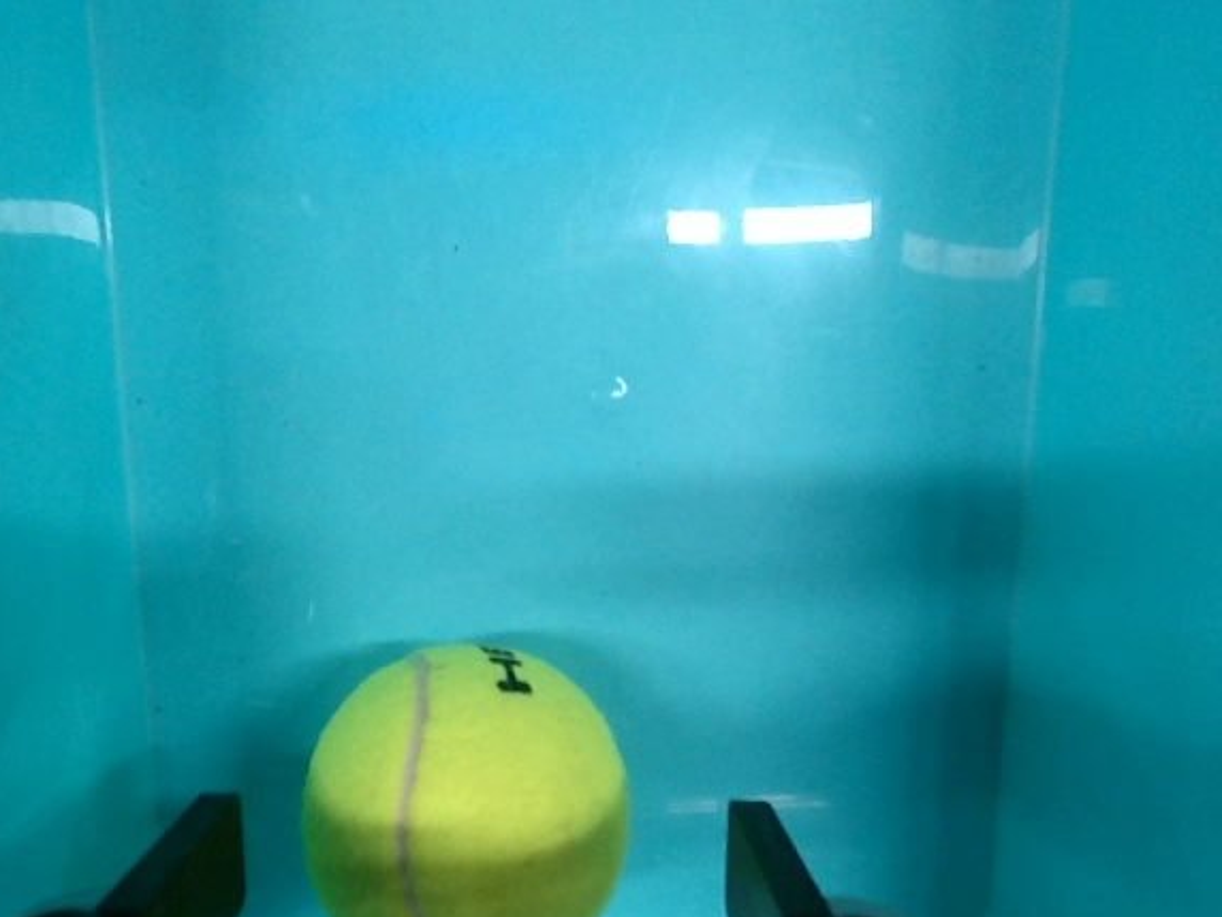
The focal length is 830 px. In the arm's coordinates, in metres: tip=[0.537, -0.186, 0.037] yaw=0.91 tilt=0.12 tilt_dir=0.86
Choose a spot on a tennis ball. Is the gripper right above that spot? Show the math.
Tennis ball: at (466, 815)
Going straight down, the gripper lands at: (491, 817)
Offset right in the image ~ -0.005 m
Offset up in the image ~ 0.011 m
Image right, in the arm's axes = (cos(yaw), sin(yaw)) = (cos(0.91), sin(0.91)) = (0.614, 0.790)
Image up, in the arm's axes = (-sin(yaw), cos(yaw)) = (-0.790, 0.614)
Move = offset right * image right + offset up * image up = -0.005 * (0.614, 0.790) + 0.011 * (-0.790, 0.614) = (-0.012, 0.003) m
Goal = tip + move = (0.537, -0.186) + (-0.012, 0.003) = (0.525, -0.183) m
Distance to move = sqrt((-0.012)**2 + 0.003**2) = 0.012 m
Lined up (within 0.02 m)? 0.012 < 0.02, so yes
